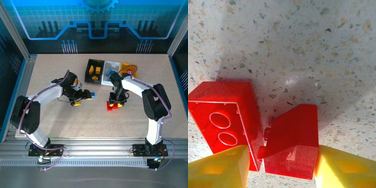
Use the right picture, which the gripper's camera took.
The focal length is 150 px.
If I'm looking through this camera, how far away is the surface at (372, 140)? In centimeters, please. 11 centimeters
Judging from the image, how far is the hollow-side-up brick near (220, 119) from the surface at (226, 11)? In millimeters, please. 58 millimeters
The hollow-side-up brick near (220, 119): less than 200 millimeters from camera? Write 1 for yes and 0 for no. 1
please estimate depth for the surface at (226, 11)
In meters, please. 0.07 meters
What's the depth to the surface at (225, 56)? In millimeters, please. 87 millimeters
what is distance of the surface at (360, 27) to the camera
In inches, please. 3 inches
